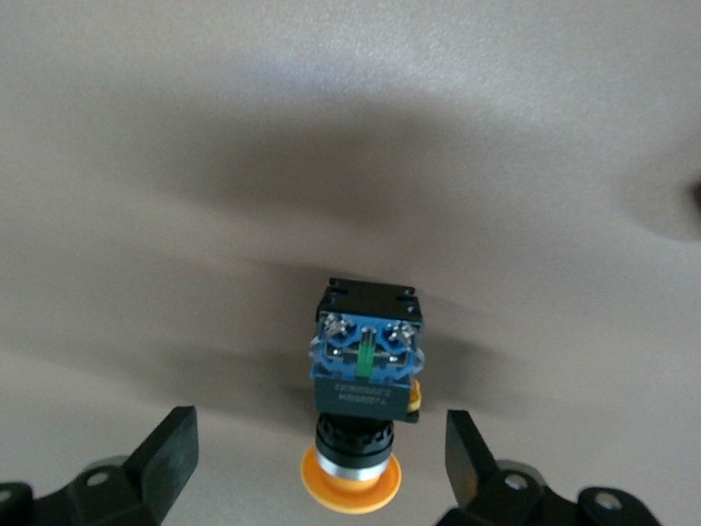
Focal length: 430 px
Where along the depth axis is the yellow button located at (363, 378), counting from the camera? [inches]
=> Somewhere near 5.4 inches.
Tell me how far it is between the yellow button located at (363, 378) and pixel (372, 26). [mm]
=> Close to 109 millimetres.
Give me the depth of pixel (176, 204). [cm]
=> Estimated at 14.9 centimetres.
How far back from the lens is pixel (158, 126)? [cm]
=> Estimated at 14.0 centimetres.
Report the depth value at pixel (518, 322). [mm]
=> Pixel (518, 322) sits about 160 millimetres away.
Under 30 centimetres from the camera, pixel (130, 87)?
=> Yes.
